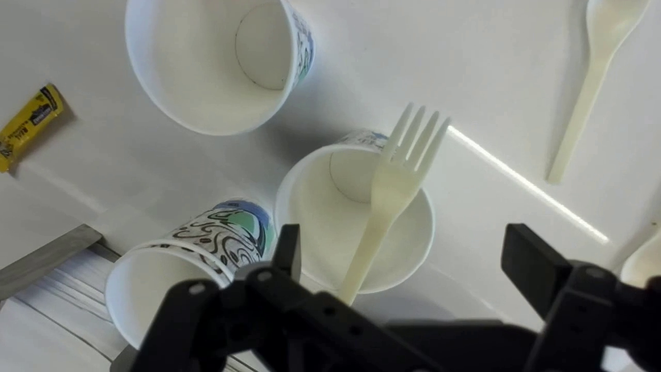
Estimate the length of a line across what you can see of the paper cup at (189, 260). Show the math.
Real size ≈ 13.3 cm
Opposite edges: (110, 314), (265, 210)
Size in the image = √((265 − 110)² + (314 − 210)²) = 187 px
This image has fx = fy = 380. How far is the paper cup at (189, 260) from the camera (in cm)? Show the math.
Distance = focal length × real size ÷ size in the image = 380 × 13.3 ÷ 187 = 27.0 cm
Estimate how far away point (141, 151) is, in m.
0.34
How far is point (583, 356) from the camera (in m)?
0.07
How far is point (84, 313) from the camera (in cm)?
31.6
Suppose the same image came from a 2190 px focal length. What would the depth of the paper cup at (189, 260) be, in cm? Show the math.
Distance = focal length × real size ÷ size in the image = 2190 × 13.3 ÷ 187 = 155.8 cm
